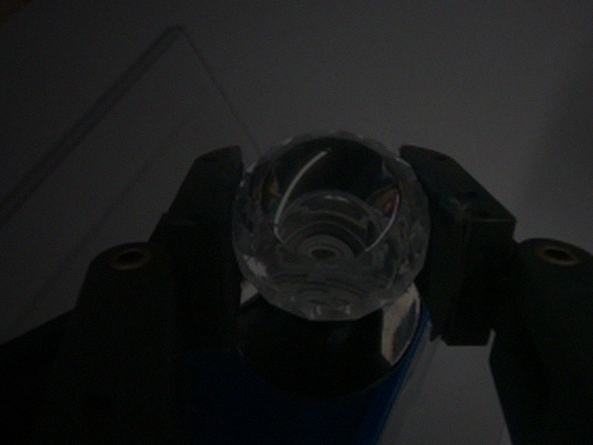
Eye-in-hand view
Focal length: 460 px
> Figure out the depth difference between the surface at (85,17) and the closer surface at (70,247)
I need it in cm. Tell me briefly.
Estimated 7.8 centimeters.
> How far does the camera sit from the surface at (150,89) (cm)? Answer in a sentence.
I'd say 26.3 centimeters.
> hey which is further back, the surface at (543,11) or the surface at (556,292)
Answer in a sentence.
It's the surface at (543,11).
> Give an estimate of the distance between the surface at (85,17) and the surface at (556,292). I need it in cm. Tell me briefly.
About 32.2 centimeters.
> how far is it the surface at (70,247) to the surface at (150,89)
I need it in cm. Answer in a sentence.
I'd say 10.3 centimeters.
